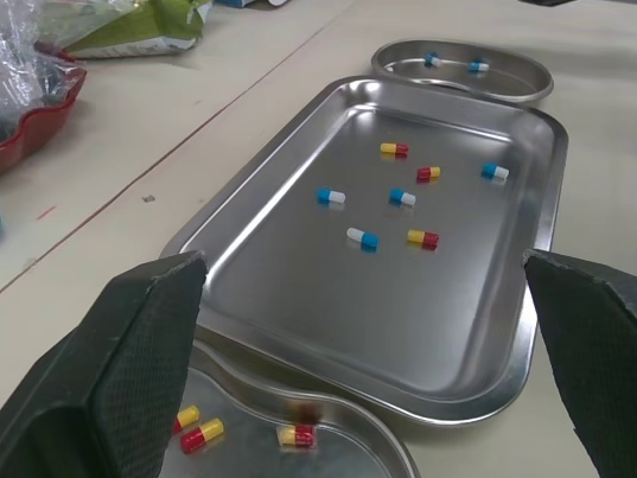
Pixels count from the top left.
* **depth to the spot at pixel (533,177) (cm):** 34.9
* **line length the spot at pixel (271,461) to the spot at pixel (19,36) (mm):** 376
